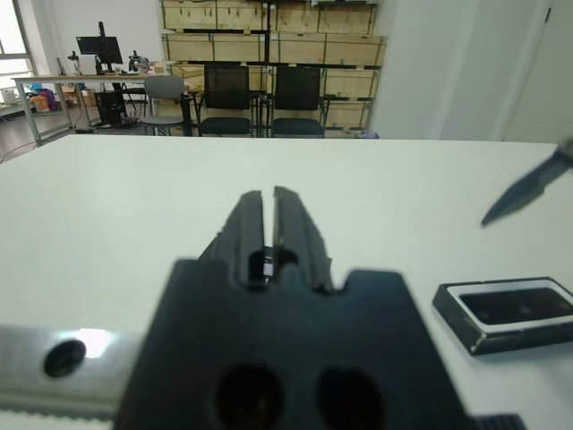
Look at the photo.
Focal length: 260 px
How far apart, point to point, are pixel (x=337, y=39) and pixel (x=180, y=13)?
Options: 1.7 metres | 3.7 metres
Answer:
1.7 metres
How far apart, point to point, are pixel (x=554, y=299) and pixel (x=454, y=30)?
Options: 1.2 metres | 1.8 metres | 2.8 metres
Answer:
2.8 metres
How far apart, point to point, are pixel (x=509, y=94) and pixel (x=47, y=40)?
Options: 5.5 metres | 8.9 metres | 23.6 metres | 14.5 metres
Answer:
5.5 metres
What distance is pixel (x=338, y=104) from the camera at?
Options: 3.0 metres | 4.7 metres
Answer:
3.0 metres
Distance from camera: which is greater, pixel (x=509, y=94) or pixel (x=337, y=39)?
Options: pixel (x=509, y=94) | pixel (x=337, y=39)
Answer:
pixel (x=337, y=39)
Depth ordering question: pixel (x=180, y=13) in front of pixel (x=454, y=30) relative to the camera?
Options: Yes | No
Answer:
No
